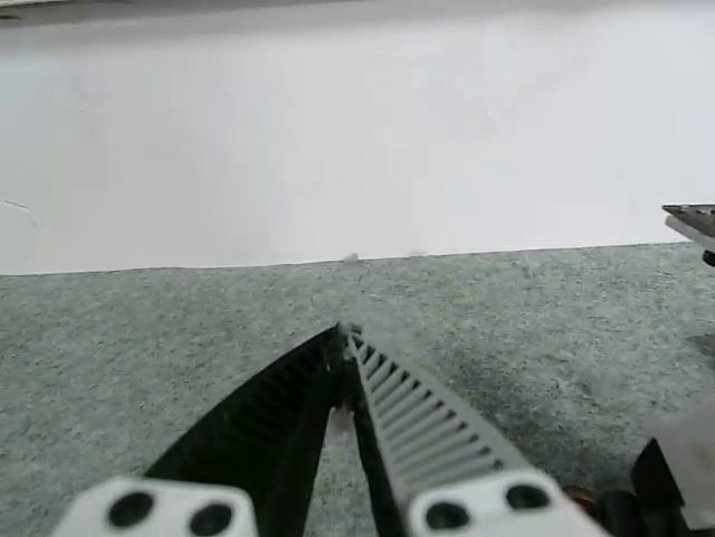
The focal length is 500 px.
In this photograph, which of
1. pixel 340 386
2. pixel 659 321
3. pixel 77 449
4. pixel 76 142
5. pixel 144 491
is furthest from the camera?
pixel 76 142

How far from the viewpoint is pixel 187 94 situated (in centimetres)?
40.6

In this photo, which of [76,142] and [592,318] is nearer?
[592,318]

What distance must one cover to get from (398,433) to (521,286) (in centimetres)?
31.9

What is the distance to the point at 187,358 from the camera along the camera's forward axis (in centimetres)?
33.7

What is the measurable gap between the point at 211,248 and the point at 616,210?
371mm

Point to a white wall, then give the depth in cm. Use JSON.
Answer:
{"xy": [358, 134], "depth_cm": 42.2}

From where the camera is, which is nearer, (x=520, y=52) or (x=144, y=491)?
(x=144, y=491)

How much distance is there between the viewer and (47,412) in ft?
0.985

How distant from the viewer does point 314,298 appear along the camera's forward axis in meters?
0.393

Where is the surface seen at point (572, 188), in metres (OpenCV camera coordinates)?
(0.191, -0.073, 0.447)

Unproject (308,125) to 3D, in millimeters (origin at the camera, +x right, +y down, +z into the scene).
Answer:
(-39, -121, 418)

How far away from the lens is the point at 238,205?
0.451 metres

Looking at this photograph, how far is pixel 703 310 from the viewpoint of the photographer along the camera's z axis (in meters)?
0.351

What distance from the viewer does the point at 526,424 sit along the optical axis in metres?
0.270

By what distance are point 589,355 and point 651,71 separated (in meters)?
0.243

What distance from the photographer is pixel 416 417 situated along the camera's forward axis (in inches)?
3.92

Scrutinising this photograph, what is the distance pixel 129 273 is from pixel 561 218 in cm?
38.7
